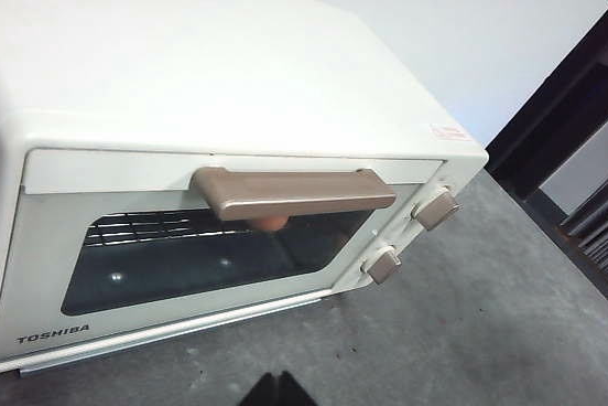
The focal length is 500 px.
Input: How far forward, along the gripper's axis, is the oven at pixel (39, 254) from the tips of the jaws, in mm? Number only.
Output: 114
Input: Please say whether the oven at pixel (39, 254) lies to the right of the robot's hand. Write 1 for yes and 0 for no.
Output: 0
